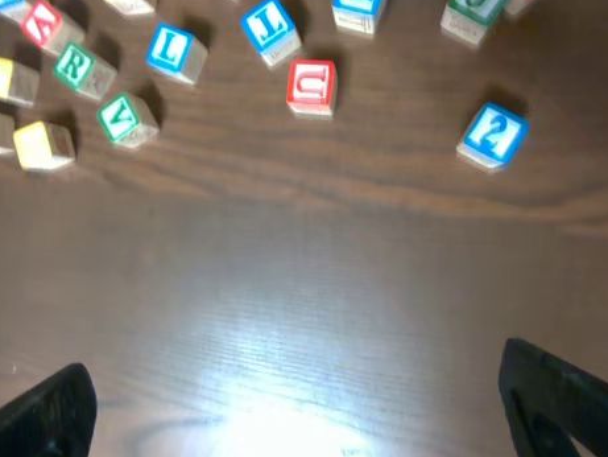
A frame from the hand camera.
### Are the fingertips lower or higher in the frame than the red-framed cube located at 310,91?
In the frame, the fingertips appear lower than the red-framed cube located at 310,91.

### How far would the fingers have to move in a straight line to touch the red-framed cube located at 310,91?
About 23.4 cm from the red-framed cube located at 310,91.

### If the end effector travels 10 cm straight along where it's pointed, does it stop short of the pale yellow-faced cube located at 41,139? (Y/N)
Y

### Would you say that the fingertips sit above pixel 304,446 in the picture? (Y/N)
Y.

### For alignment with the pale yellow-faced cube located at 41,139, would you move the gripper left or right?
From what I can see, left.

